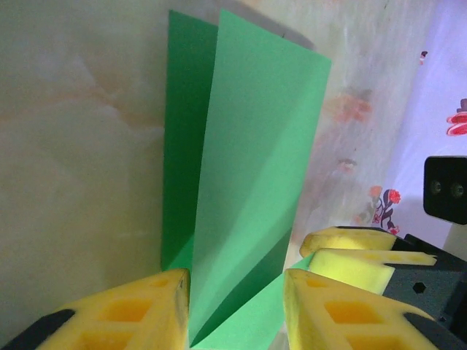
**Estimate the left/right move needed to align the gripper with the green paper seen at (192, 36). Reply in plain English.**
The arm's lateral step to align the jaws with the green paper seen at (192, 36) is 1.3 centimeters left.

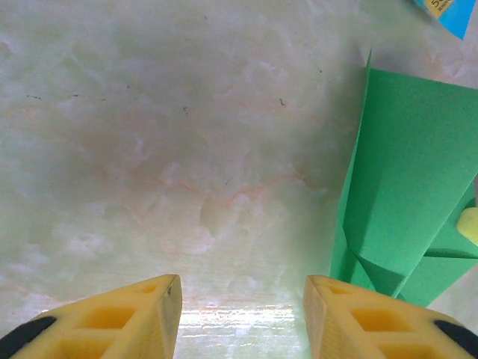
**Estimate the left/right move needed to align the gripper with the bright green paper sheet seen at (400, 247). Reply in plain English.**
The arm's lateral step to align the jaws with the bright green paper sheet seen at (400, 247) is 8.4 centimeters right.

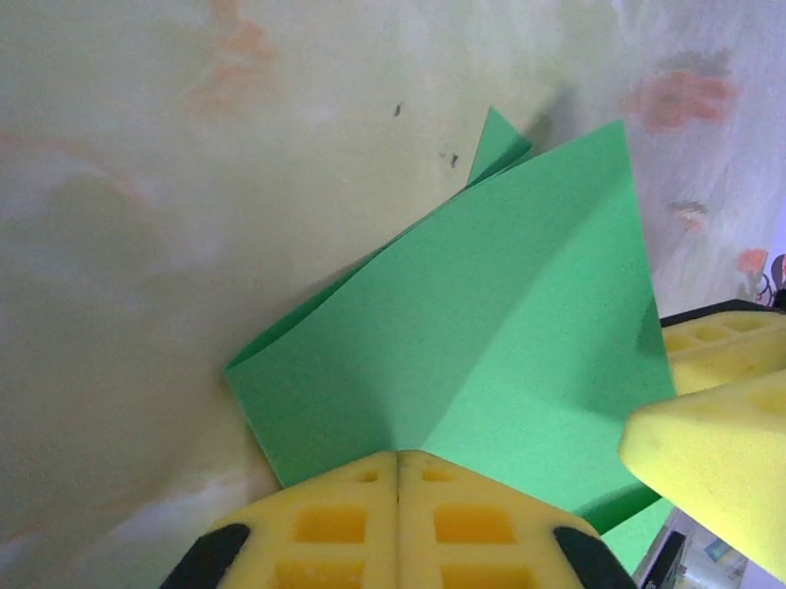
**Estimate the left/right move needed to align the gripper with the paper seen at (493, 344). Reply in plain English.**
The arm's lateral step to align the jaws with the paper seen at (493, 344) is 2.0 centimeters right.

